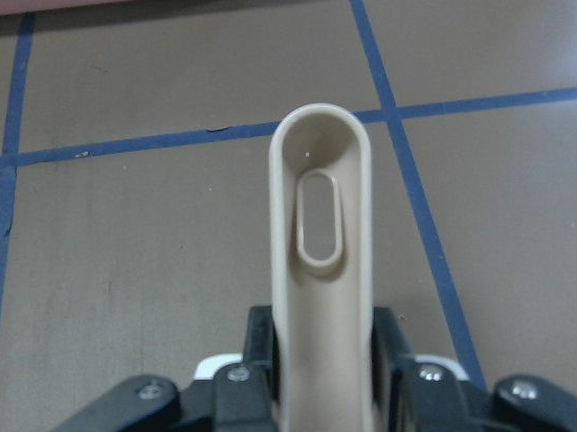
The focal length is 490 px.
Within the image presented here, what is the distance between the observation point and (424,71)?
12.96 inches

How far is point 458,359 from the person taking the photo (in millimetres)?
241

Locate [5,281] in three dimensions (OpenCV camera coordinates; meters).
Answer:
(-0.153, 0.036, 0.263)

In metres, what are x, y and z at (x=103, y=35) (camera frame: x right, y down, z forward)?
(-0.132, -0.129, 0.350)

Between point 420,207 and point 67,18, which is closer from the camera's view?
point 420,207

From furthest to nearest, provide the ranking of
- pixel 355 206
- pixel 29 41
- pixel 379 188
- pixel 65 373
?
pixel 29 41 → pixel 379 188 → pixel 65 373 → pixel 355 206

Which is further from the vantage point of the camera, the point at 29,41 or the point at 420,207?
the point at 29,41

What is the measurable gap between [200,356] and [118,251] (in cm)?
7.6

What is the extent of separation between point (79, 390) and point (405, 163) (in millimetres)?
216

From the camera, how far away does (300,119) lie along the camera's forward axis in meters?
0.153

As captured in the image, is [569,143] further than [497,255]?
Yes

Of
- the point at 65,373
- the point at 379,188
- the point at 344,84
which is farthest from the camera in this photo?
the point at 344,84

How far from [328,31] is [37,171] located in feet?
0.701

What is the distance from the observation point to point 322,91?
322 mm

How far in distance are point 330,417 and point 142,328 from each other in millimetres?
128

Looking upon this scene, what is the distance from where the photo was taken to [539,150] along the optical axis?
298 millimetres

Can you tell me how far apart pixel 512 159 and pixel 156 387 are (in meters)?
0.261

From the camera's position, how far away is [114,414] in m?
0.094

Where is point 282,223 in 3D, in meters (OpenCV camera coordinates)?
(-0.002, 0.002, 0.148)

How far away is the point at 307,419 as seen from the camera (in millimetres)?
160

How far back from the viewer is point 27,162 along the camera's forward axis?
11.79 inches

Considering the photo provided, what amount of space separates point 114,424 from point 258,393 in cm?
2.8

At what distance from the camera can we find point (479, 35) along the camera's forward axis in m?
0.344
